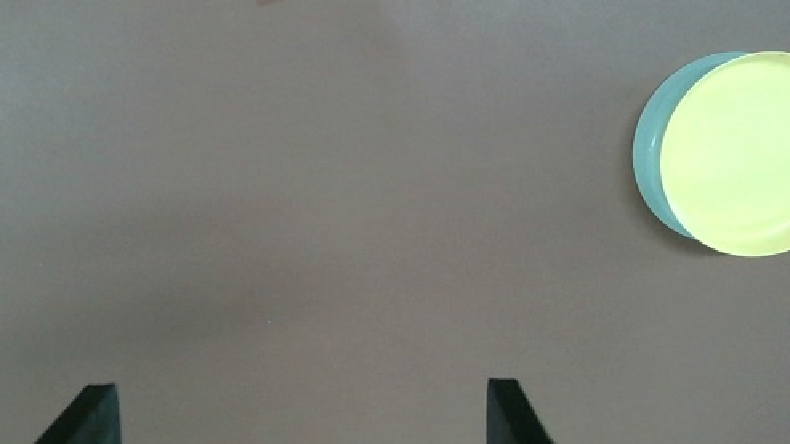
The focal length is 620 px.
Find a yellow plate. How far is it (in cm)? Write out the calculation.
Location: (758, 138)
Edges: (756, 53), (756, 255)
Apparent size = 255 − 53 = 202 px
Actual size ≈ 18.7 cm
Distance from the camera = focal length × actual size ÷ apparent size = 620 × 18.7 ÷ 202 = 57.4 cm
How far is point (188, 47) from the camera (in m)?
0.57
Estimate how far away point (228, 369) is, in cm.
61.6
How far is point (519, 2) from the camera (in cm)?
56.7
